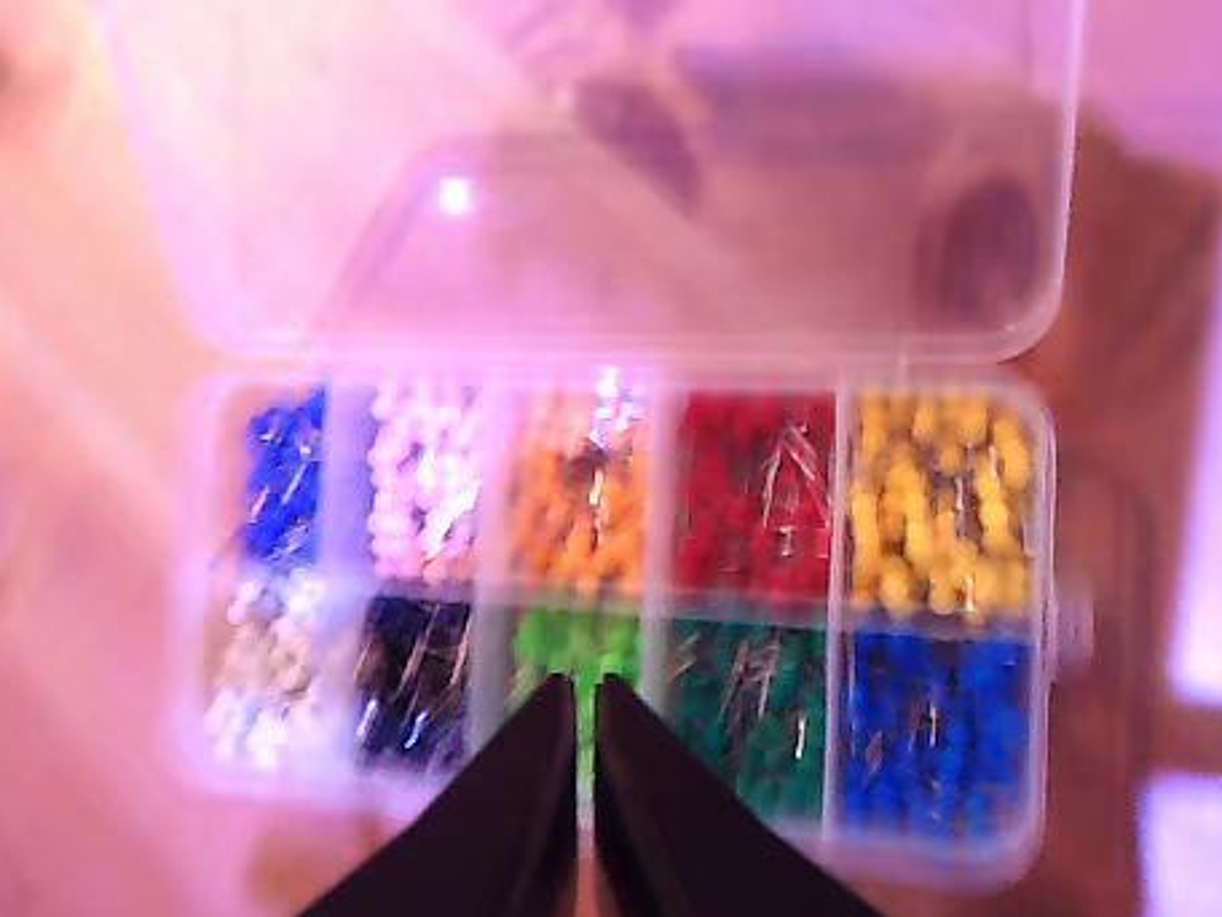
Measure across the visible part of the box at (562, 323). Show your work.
Real span ≈ 13.6 cm
Endpoints: (186, 305), (1023, 347)
Apparent span = sqrt((1023 - 186)^2 + (347 - 305)^2) = 838 px
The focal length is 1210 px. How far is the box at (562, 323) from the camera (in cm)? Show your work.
Distance from the camera = focal length * real span / apparent span = 1210 * 13.6 / 838 = 19.6 cm
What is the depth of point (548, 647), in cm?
17.7
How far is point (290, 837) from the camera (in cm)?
20.1
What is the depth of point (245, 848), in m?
0.203
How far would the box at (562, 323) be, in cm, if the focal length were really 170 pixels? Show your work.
Distance from the camera = focal length * real span / apparent span = 170 * 13.6 / 838 = 2.8 cm
